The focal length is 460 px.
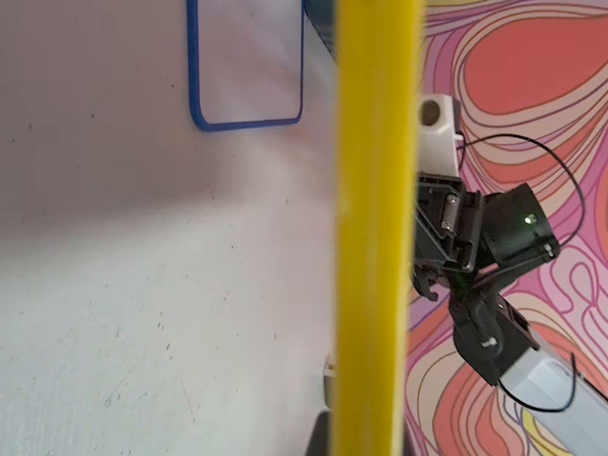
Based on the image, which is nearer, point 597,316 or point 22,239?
point 22,239

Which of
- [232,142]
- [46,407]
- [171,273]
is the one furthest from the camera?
[232,142]

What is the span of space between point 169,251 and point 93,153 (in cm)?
9.1

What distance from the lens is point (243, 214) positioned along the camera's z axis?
41.6 cm

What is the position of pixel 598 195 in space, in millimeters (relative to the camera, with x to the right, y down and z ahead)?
(486, -51, 727)

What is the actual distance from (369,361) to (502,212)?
1.395 feet

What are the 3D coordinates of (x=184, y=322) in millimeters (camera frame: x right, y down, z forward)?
(-84, 61, 347)

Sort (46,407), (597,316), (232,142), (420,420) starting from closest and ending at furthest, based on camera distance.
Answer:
(46,407) → (232,142) → (597,316) → (420,420)

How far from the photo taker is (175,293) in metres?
0.333

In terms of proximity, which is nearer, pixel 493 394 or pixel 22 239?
pixel 22 239

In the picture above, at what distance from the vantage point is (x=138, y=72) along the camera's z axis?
0.272 meters

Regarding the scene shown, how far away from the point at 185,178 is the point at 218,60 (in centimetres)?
9.1

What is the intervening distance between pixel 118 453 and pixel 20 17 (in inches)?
9.05

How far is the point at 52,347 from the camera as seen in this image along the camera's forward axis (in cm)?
24.1

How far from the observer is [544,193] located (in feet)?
2.480

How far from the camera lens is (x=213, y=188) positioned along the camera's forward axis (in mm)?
365

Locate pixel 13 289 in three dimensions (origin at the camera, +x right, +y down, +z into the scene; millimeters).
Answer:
(-126, 24, 217)

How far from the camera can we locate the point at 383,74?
41 millimetres

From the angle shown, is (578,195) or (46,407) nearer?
(46,407)

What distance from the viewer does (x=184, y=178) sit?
32.7cm

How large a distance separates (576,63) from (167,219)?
74.5 cm

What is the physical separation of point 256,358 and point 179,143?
23.5cm

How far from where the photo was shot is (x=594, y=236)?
73.0 centimetres
